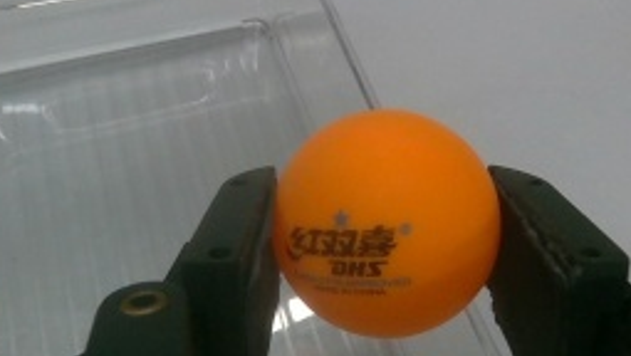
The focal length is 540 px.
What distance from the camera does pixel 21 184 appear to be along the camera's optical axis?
8.83 inches

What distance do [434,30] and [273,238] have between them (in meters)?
0.224

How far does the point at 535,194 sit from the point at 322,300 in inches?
1.38

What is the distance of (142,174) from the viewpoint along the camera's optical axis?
230 millimetres

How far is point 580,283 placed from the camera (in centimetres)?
6.2

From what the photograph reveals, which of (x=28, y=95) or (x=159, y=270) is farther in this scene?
(x=28, y=95)

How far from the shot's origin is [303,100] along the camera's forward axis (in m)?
0.253

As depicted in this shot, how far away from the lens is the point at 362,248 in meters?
0.070

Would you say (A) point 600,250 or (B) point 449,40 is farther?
(B) point 449,40

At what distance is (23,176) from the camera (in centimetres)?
22.6

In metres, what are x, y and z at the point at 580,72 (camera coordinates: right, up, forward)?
(0.138, 0.055, 0.275)

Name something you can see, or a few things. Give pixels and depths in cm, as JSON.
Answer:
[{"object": "orange ball", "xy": [387, 223], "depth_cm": 7.0}]

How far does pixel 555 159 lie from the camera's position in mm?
251

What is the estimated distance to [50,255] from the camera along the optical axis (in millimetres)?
212

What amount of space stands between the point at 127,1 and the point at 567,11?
23.5 cm

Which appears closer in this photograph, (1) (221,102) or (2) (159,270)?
(2) (159,270)

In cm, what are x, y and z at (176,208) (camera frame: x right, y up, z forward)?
(-5.7, -1.3, 22.5)
